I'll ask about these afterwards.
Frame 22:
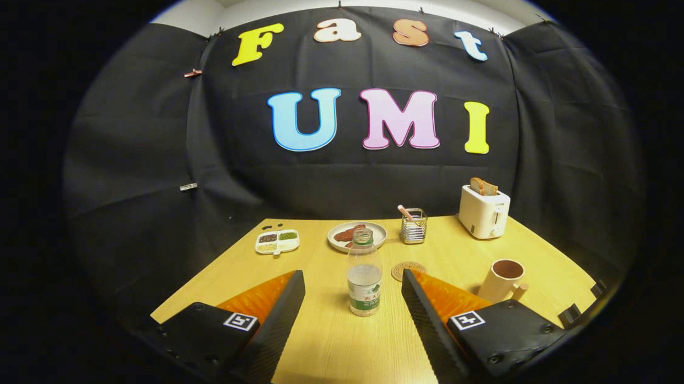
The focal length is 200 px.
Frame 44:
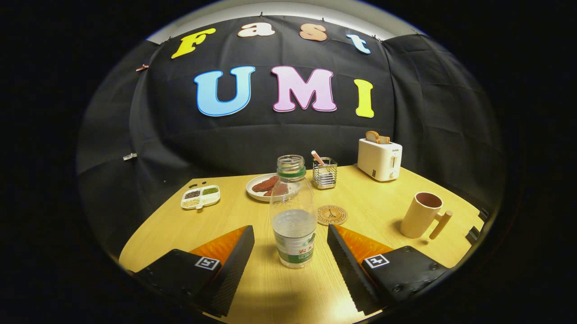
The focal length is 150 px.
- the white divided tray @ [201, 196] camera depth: 17.7 in
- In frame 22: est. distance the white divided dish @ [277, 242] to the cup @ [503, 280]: 26.0 in
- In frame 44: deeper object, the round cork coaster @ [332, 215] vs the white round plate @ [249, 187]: the white round plate
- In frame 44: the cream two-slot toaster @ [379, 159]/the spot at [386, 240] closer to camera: the spot at [386, 240]
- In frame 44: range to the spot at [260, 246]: 10.4 in
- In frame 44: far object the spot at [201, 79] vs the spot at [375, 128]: the spot at [375, 128]
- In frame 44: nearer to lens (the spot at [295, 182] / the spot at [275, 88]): the spot at [295, 182]
